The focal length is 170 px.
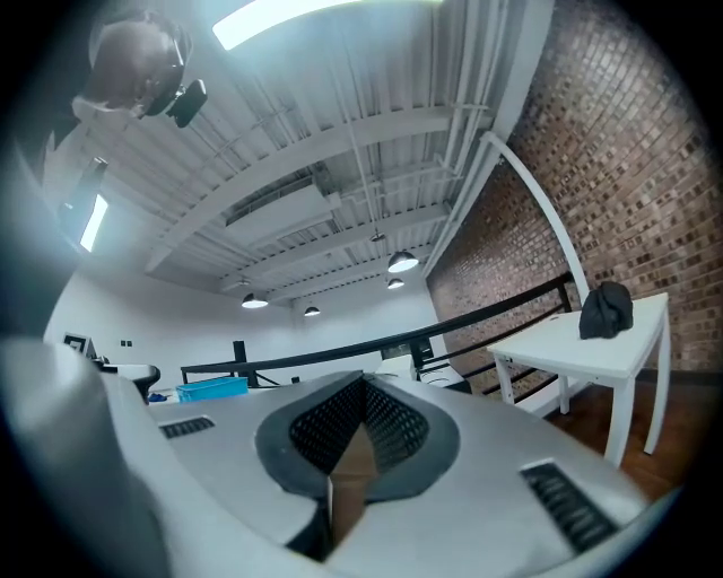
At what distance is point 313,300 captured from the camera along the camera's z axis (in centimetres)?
578.8

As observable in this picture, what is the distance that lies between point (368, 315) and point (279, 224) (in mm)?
3973

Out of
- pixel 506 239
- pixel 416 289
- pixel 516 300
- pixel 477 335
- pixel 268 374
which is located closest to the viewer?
pixel 516 300

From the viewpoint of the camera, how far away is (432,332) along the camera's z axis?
1.143 meters

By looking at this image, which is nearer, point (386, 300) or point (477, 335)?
point (477, 335)

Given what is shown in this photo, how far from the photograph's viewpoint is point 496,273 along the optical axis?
7.384ft

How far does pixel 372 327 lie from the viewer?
17.559 ft

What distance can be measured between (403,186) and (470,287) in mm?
2348

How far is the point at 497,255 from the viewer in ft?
6.937

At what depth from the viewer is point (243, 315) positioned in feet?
13.502

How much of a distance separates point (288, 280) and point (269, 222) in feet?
9.793

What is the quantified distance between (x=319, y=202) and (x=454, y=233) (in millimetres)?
2632

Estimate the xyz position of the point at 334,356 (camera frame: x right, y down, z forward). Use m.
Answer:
(-0.218, 0.528, 1.226)

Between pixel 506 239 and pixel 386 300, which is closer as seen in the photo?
pixel 506 239

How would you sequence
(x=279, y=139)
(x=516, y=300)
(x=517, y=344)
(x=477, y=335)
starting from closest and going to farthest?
(x=517, y=344) < (x=516, y=300) < (x=279, y=139) < (x=477, y=335)

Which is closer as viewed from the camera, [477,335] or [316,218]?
[316,218]

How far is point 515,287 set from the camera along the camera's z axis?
1891 millimetres

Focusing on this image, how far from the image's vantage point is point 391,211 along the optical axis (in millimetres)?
3015

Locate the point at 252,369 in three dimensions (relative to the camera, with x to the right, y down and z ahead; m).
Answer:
(-1.022, 0.766, 1.311)

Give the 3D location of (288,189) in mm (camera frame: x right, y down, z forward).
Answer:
(-924, -1200, 1830)

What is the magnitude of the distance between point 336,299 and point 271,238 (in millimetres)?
3444

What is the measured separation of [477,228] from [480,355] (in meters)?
2.388

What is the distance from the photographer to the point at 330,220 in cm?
289.3
